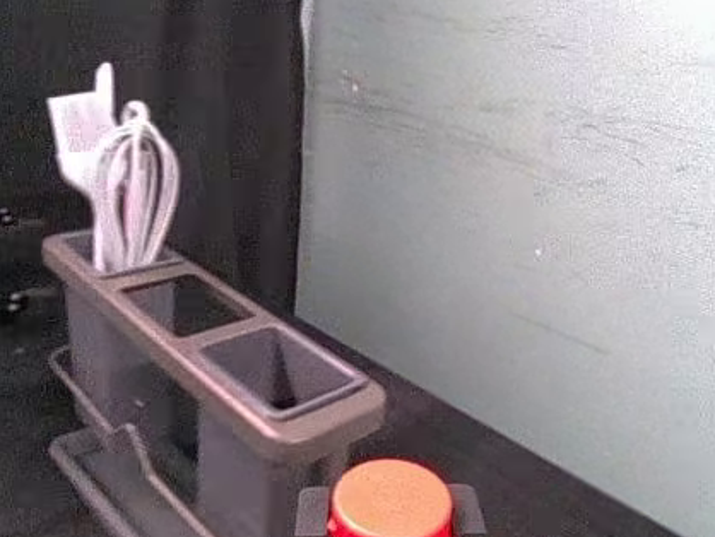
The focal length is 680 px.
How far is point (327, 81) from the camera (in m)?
0.995
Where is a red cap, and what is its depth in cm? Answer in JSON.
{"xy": [389, 525], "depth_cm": 14.1}
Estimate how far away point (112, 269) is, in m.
0.381
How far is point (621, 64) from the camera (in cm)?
69.9
